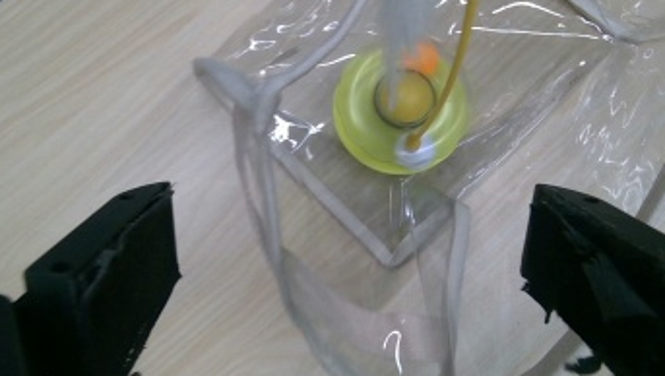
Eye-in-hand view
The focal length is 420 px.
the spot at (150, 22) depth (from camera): 12.7 in
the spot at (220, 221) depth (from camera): 12.0 in
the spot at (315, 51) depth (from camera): 12.5 in
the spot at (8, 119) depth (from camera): 12.3 in
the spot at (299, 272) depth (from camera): 11.9 in
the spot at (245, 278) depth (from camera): 11.9 in
